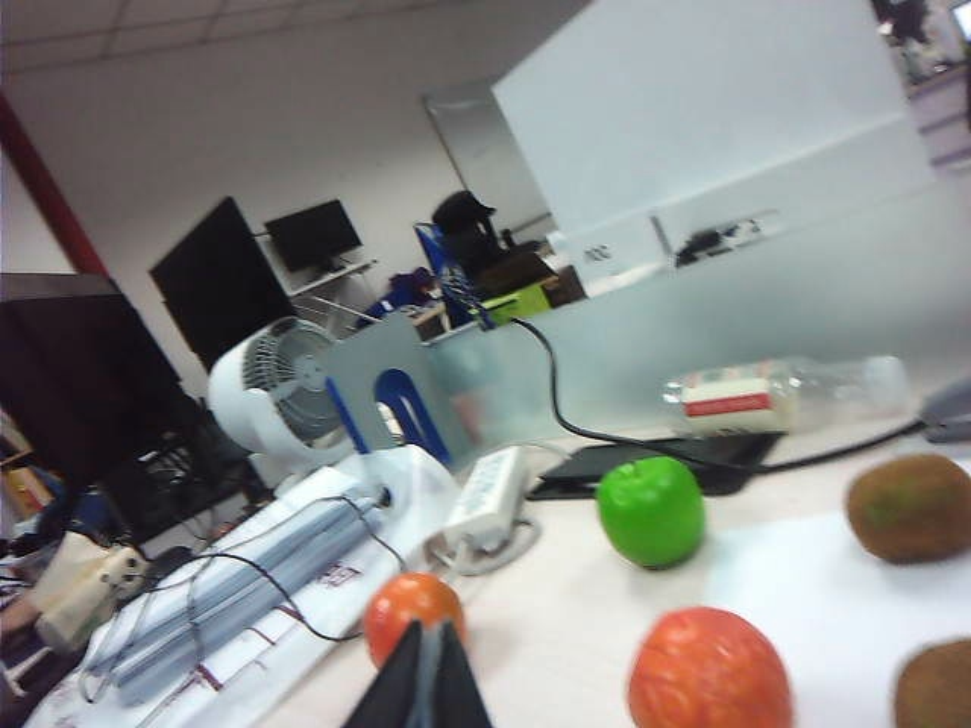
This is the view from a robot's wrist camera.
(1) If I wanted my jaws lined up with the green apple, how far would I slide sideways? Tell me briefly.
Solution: Around 11.3 cm to the right.
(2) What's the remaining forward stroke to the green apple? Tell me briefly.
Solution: 30.9 cm more.
